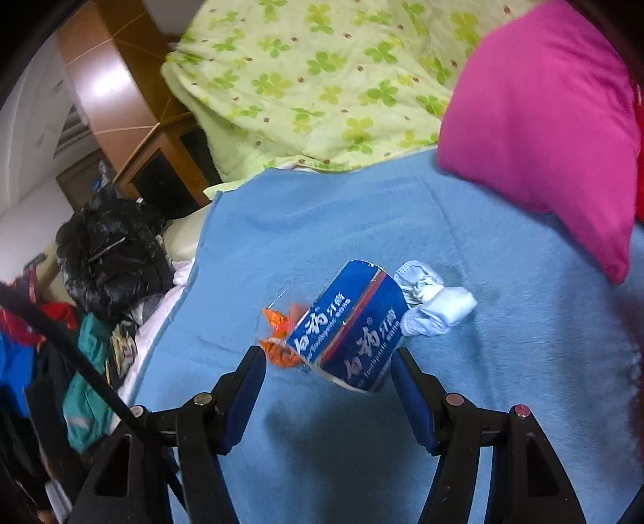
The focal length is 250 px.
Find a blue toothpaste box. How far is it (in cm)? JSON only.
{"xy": [347, 335], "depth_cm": 16.7}
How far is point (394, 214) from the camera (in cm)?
32.3
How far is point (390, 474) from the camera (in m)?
0.12
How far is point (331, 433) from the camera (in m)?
0.17
